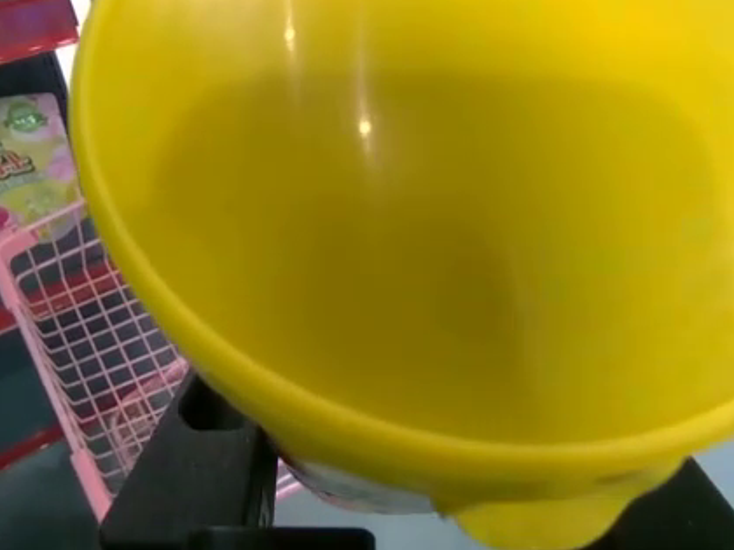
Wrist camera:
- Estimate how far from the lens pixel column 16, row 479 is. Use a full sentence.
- The distance from the camera to pixel column 16, row 479 is 1047 mm.
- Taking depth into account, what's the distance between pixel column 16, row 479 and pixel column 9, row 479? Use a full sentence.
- The actual distance between pixel column 16, row 479 and pixel column 9, row 479 is close to 12 mm.
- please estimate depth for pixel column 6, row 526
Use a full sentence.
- Pixel column 6, row 526 lies at roughly 1022 mm from the camera.
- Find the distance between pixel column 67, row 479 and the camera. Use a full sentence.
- Measured from the camera, pixel column 67, row 479 is 1068 mm away.
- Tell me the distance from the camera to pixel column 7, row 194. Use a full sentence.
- The distance between the lens and pixel column 7, row 194 is 666 mm.
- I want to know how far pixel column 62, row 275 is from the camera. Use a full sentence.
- In camera coordinates, pixel column 62, row 275 has a depth of 729 mm.
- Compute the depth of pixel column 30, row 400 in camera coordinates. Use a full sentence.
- Along the camera's viewing axis, pixel column 30, row 400 is 1020 mm out.
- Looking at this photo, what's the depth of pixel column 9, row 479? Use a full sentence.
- Pixel column 9, row 479 lies at roughly 1043 mm from the camera.
